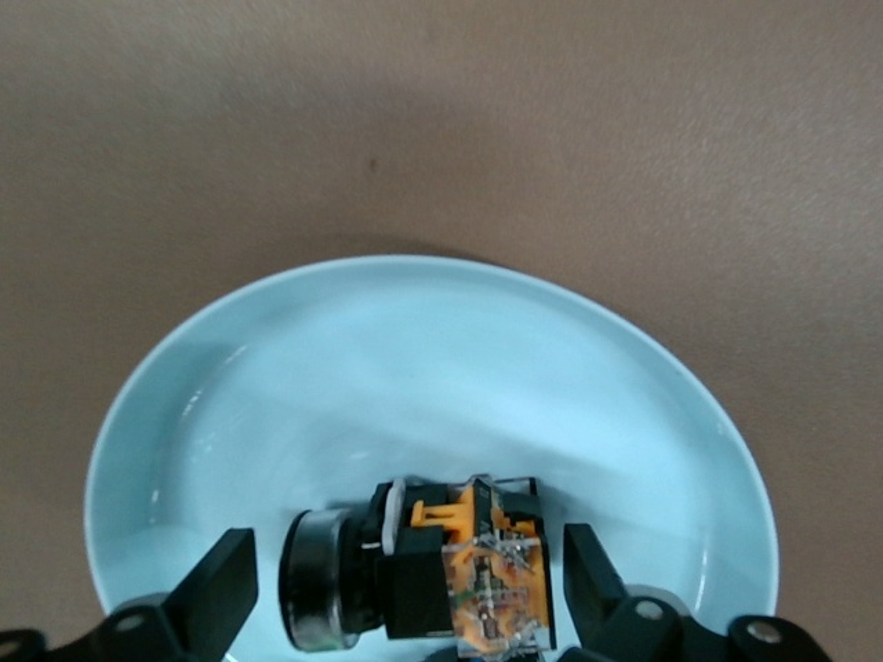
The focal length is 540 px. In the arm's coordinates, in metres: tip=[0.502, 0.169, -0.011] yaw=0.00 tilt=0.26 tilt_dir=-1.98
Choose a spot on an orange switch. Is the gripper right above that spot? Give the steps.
Orange switch: pixel (462, 568)
Where the gripper would land: (412, 539)
Offset right in the image ≈ 0.018 m
Offset up in the image ≈ 0.018 m, ignoring height (the point only appears below the landing spot because of the viewpoint)
Image right, in the arm's axes = (cos(yaw), sin(yaw)) = (cos(0.00), sin(0.00)) = (1.000, 0.000)
Image up, in the arm's axes = (-sin(yaw), cos(yaw)) = (0.000, 1.000)
Move = offset right × image right + offset up × image up = 0.018 × (1.000, 0.000) + 0.018 × (0.000, 1.000) = (0.018, 0.018) m
Target = tip + move = (0.502, 0.169) + (0.018, 0.018) = (0.520, 0.187) m
Distance to move = √(0.018² + 0.018²) = 0.025 m
Lined up (within 0.02 m)? 0.025 ≥ 0.02, so no
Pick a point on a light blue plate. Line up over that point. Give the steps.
Light blue plate: pixel (414, 359)
Where the gripper would land: (412, 539)
Offset right in the image ≈ 0.004 m
Offset up in the image ≈ 0.061 m
Image right, in the arm's axes = (cos(yaw), sin(yaw)) = (cos(0.00), sin(0.00)) = (1.000, 0.000)
Image up, in the arm's axes = (-sin(yaw), cos(yaw)) = (0.000, 1.000)
Move = offset right × image right + offset up × image up = 0.004 × (1.000, 0.000) + 0.061 × (0.000, 1.000) = (0.004, 0.061) m
Target = tip + move = (0.502, 0.169) + (0.004, 0.061) = (0.506, 0.230) m
Distance to move = √(0.004² + 0.061²) = 0.061 m
Lined up to begin with (within 0.02 m)? 0.061 ≥ 0.02, so no
